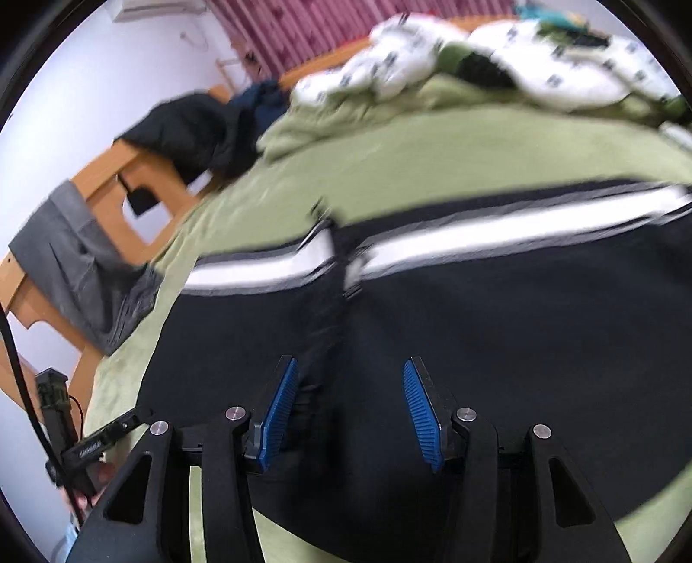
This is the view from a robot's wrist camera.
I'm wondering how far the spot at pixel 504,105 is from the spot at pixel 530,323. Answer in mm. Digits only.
559
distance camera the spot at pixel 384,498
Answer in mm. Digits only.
103
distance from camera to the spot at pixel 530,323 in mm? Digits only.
133
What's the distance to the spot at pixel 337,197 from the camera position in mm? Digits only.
362
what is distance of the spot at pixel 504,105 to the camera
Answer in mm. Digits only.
402
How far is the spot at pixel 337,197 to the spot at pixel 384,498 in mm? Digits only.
354
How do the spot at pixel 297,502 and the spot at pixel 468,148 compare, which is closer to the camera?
spot at pixel 297,502
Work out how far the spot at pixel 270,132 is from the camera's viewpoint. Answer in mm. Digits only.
704
